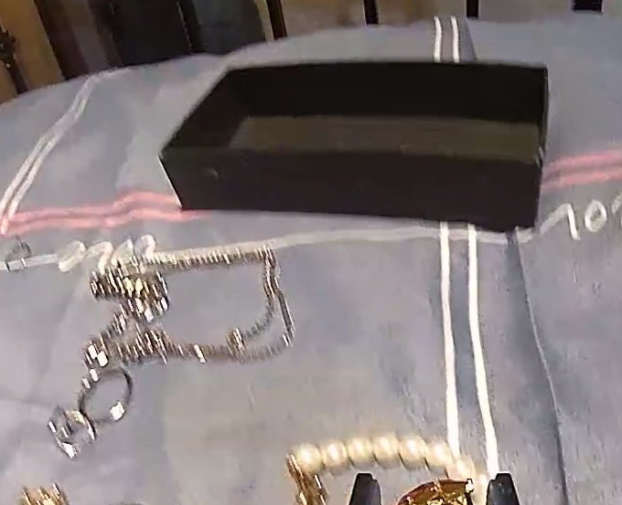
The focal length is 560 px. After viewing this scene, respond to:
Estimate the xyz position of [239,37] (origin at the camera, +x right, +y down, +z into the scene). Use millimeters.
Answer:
(-252, -690, 1714)

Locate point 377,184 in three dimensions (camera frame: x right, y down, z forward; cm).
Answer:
(3.0, -3.2, 26.4)

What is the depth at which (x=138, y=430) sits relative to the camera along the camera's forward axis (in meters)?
0.220

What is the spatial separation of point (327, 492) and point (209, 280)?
0.131 metres

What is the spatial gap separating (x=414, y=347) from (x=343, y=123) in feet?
0.575

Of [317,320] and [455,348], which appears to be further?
[317,320]

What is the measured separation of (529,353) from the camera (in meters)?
0.201

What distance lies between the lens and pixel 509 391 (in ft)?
0.629

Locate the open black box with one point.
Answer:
(359, 149)

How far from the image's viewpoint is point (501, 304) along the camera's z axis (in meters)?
0.224

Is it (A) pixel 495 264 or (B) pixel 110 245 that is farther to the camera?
(B) pixel 110 245

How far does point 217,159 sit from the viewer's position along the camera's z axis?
28.4cm

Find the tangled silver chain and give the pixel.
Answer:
(194,318)

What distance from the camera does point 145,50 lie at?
4.141ft

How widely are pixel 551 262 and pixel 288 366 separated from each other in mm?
123

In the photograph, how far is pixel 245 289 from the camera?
267mm

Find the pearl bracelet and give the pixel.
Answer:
(377, 455)

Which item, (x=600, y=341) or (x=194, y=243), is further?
(x=194, y=243)

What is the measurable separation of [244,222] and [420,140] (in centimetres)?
10.9

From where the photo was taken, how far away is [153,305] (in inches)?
10.79
